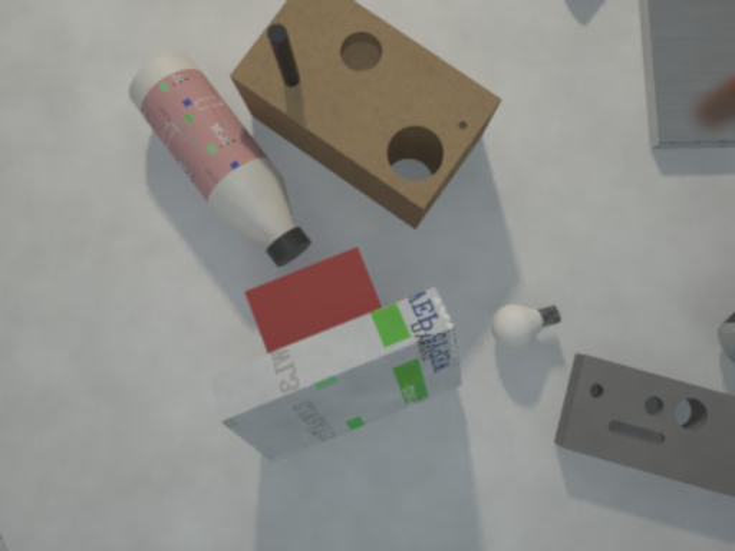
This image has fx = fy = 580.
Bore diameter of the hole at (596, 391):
10 mm
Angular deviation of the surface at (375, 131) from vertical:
90 deg
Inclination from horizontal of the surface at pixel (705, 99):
0 deg
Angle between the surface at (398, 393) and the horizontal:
62 deg
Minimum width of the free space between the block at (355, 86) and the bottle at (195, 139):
11 mm
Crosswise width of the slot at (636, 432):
9 mm
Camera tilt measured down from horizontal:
84 deg
